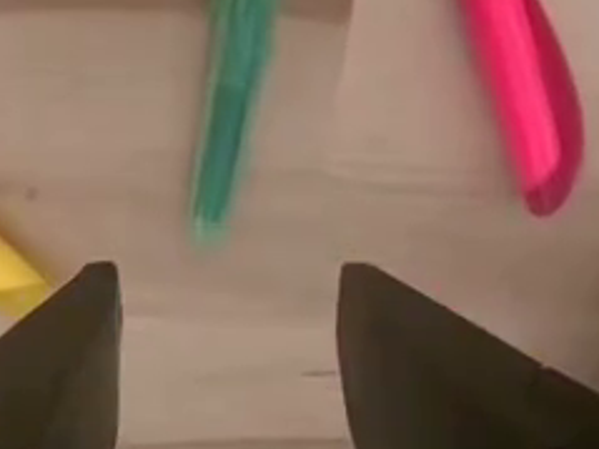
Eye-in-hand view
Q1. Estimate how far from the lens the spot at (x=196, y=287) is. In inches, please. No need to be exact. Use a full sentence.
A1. The spot at (x=196, y=287) appears at a camera distance of 8 inches.

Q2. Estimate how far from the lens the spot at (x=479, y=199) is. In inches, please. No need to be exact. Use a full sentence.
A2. The spot at (x=479, y=199) appears at a camera distance of 8 inches.

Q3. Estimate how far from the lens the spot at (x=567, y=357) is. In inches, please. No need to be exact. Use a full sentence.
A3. The spot at (x=567, y=357) appears at a camera distance of 10 inches.

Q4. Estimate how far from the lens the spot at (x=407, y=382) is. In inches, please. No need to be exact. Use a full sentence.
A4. The spot at (x=407, y=382) appears at a camera distance of 3 inches.

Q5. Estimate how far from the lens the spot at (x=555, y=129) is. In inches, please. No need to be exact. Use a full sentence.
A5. The spot at (x=555, y=129) appears at a camera distance of 8 inches.

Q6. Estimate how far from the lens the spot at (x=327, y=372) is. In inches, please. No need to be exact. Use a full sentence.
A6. The spot at (x=327, y=372) appears at a camera distance of 9 inches.

